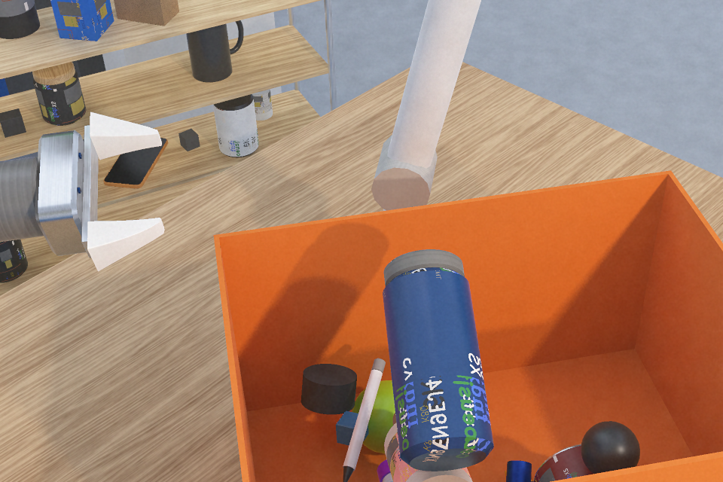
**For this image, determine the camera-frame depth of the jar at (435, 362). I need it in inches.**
28.4 in

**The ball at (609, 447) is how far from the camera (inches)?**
31.5 in

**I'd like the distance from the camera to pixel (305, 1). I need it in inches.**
69.7 in

